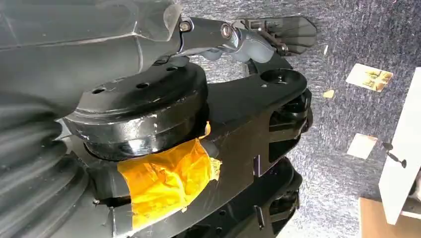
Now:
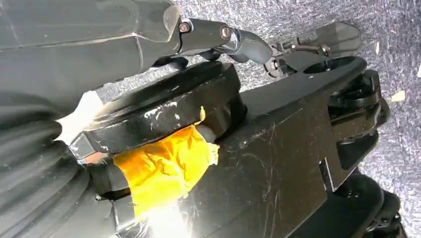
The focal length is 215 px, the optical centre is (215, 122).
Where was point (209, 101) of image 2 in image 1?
[182, 114]
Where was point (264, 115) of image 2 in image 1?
[221, 124]
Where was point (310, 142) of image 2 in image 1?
[250, 144]
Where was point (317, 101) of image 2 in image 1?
[263, 115]
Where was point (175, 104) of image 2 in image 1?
[156, 116]
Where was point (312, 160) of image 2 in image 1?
[248, 157]
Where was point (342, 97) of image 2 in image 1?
[283, 107]
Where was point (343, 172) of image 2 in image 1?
[269, 164]
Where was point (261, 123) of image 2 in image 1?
[218, 130]
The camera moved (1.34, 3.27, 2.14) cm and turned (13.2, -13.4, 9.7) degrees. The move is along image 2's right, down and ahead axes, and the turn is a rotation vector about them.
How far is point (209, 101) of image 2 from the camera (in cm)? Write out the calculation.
Same point in image 1: (182, 114)
Lens distortion: small
Corrected for the turn = (182, 114) rotated by (-13.2, 13.4, -9.7) degrees = (236, 165)
Disparity in y = 165 - 101 = 64 px
Pixels from centre = 165 - 122 = 43 px
Depth = (focal length * move down - pixels from centre * move ahead) / disparity = (215 * 3.27 - 43 * 2.14) / 64 = (703.05 - 92.02) / 64 = 611.03 / 64 = 9.5 cm
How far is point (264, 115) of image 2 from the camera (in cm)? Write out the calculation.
Same point in image 1: (221, 124)
Lens distortion: small
Corrected for the turn = (221, 124) rotated by (-13.2, 13.4, -9.7) degrees = (278, 170)
Disparity in y = 170 - 115 = 55 px
Pixels from centre = 170 - 122 = 48 px
Depth = (focal length * move down - pixels from centre * move ahead) / disparity = (215 * 3.27 - 48 * 2.14) / 55 = (703.05 - 102.72) / 55 = 600.33 / 55 = 10.9 cm
